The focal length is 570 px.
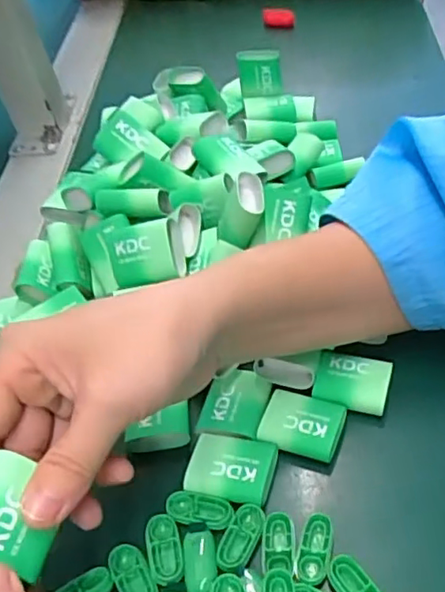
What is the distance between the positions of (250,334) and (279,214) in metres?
0.106

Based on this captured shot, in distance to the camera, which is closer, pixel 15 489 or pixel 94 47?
pixel 15 489

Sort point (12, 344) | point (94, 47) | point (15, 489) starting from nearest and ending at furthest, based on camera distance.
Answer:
1. point (15, 489)
2. point (12, 344)
3. point (94, 47)

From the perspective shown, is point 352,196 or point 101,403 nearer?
point 101,403

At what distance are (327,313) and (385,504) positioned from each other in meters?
0.106

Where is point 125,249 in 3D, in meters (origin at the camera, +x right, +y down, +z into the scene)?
(-0.054, -0.024, 0.355)

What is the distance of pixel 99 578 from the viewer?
261 millimetres

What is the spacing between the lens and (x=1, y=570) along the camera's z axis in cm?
19.1

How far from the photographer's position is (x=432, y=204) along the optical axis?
300 mm

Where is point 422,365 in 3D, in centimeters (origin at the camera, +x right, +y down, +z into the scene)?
(11.9, 4.2, 31.8)

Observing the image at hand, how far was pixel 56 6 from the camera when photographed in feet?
2.424

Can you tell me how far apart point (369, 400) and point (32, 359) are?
174mm

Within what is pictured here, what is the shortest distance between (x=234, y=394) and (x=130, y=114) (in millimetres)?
231

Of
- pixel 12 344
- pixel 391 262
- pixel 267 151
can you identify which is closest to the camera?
pixel 12 344

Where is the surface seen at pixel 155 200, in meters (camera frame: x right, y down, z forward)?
(-0.038, -0.056, 0.378)

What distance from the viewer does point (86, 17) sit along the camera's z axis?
72.2 cm

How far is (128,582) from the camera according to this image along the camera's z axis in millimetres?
258

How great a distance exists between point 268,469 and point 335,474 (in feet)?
0.125

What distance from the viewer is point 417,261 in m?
0.289

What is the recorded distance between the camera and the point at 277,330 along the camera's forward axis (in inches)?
10.78

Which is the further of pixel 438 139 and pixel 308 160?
pixel 308 160

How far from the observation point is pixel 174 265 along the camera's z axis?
1.144 feet

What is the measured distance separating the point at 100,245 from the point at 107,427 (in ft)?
0.578
